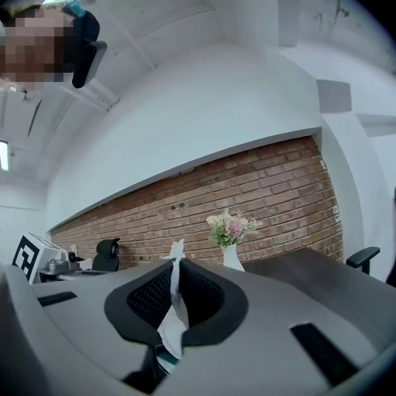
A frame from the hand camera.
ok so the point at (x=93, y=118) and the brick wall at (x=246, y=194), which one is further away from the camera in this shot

point at (x=93, y=118)

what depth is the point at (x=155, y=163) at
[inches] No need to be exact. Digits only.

30

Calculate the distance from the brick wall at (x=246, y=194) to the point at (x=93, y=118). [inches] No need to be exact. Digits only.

96

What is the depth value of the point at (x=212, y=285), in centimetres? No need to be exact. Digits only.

6

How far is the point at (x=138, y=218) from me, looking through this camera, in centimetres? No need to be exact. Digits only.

89

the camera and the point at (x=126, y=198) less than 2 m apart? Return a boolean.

true

